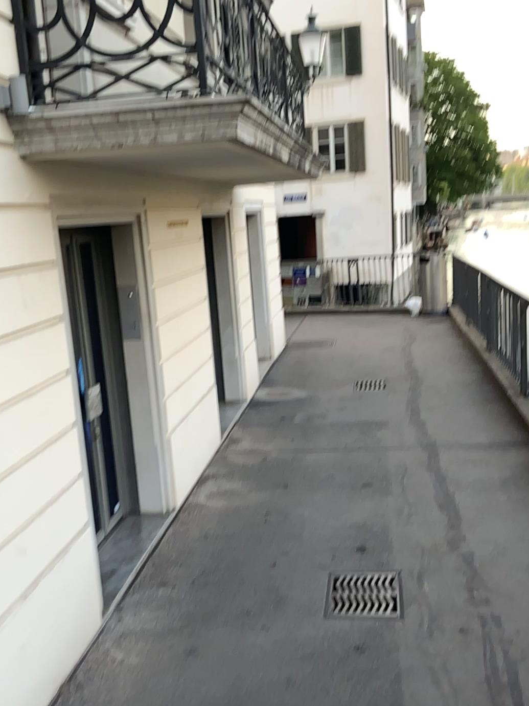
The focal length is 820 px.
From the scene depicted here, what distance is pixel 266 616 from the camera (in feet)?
14.2

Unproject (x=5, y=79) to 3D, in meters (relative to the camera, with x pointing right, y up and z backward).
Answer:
(-1.13, 1.19, -3.61)

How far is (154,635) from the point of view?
165 inches

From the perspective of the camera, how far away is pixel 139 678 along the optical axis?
381 centimetres

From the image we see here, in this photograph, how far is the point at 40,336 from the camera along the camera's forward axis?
3865mm

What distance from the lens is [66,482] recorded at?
4.07 m

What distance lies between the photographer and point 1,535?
3.33m

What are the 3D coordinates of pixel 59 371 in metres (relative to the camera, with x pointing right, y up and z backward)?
(-1.02, -0.09, -4.06)

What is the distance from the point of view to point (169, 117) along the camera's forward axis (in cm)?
368

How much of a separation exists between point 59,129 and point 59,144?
72mm

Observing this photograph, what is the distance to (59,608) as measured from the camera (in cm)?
386

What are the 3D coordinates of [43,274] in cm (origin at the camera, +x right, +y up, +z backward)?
(-107, 38, -397)

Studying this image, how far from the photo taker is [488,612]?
165 inches
